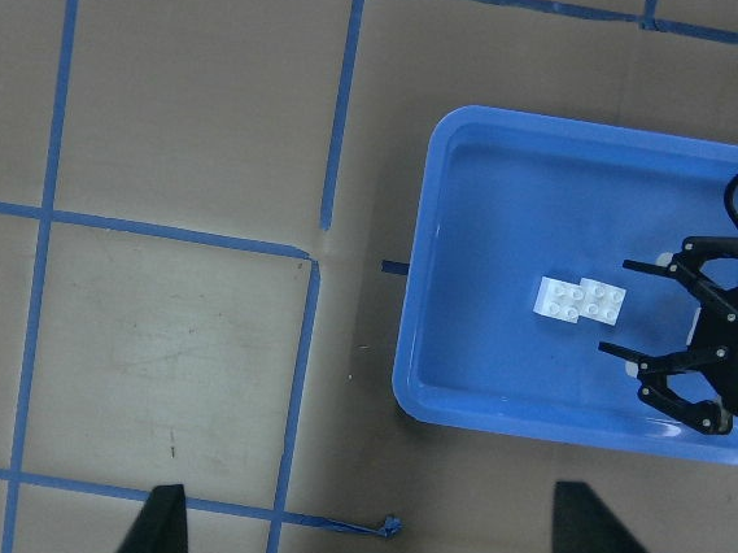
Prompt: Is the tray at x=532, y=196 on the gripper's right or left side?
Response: right

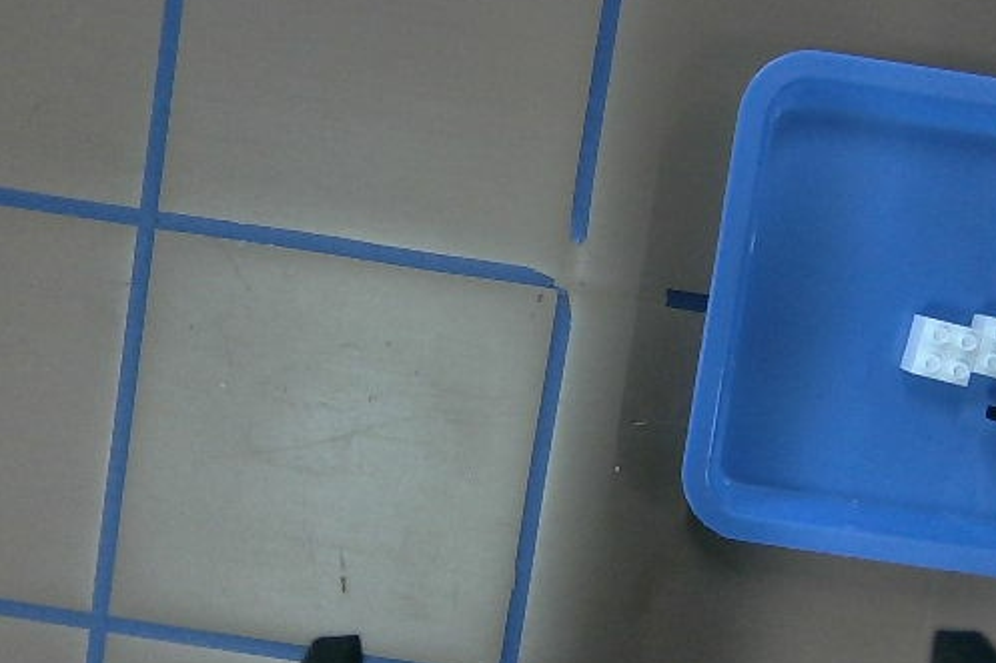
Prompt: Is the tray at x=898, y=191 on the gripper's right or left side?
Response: right

